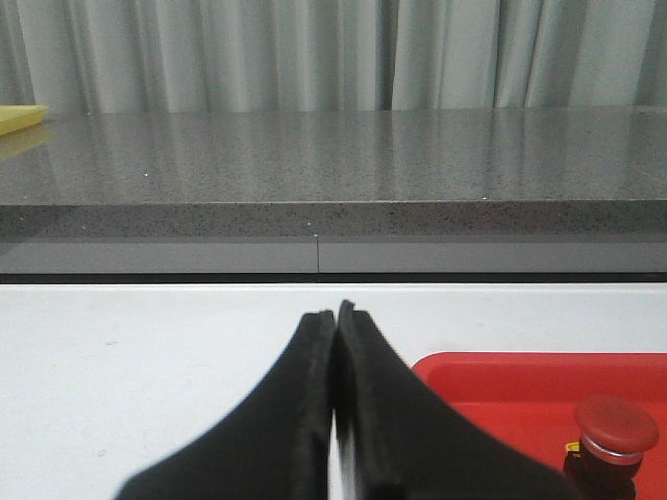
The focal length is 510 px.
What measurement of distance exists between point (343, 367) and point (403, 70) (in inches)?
40.82

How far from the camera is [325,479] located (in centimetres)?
7.9

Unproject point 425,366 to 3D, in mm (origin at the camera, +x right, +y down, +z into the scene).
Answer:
(68, 104, 383)

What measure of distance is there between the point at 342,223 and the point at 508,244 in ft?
0.593

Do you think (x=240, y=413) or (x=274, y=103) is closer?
(x=240, y=413)

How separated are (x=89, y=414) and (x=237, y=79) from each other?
0.828 m

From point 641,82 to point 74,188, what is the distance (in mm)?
1088

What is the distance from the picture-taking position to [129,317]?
1.714 ft

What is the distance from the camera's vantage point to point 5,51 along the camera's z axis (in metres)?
1.122

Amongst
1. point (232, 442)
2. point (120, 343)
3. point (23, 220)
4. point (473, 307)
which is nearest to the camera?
point (232, 442)

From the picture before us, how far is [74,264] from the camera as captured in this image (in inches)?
23.33

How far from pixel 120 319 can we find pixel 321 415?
1.620 ft

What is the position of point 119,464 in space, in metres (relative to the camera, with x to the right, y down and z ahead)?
(-0.144, 0.159, 0.346)

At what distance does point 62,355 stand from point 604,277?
550 millimetres

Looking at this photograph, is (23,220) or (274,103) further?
(274,103)

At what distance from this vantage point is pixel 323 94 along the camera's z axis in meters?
1.101

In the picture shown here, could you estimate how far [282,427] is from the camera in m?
0.069

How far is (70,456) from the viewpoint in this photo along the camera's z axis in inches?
13.89

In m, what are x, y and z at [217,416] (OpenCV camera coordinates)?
(-0.088, 0.142, 0.384)

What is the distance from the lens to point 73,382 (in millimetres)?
428

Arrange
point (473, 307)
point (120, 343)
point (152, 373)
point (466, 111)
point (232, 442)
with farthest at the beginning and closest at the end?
1. point (466, 111)
2. point (473, 307)
3. point (120, 343)
4. point (152, 373)
5. point (232, 442)

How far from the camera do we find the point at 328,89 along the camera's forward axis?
110.4cm

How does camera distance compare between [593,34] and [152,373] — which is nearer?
[152,373]
